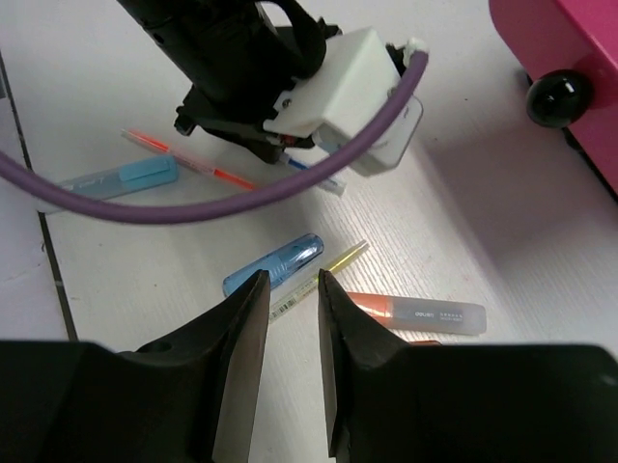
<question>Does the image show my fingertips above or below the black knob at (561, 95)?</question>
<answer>In the image, the fingertips are below the black knob at (561, 95).</answer>
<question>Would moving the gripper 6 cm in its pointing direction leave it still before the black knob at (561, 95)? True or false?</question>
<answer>true</answer>
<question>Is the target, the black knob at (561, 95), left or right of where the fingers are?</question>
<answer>From what I can see, right.</answer>
